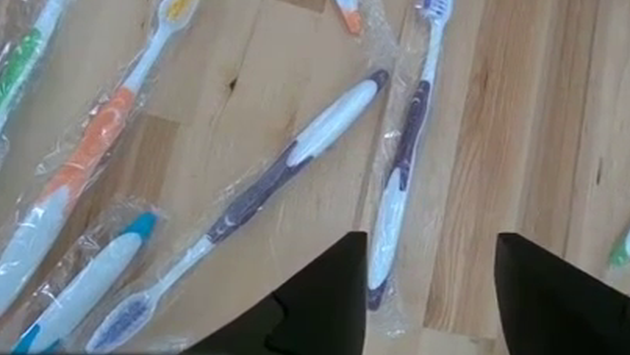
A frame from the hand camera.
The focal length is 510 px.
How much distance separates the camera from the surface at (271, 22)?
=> 25.8 cm
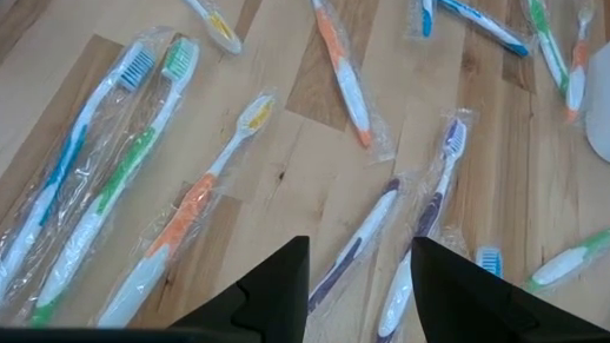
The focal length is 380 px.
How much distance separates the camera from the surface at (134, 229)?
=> 21.8 cm
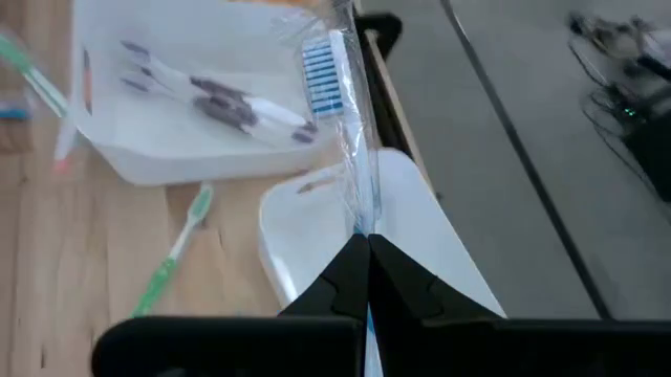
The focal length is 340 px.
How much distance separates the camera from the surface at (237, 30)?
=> 32.1 cm
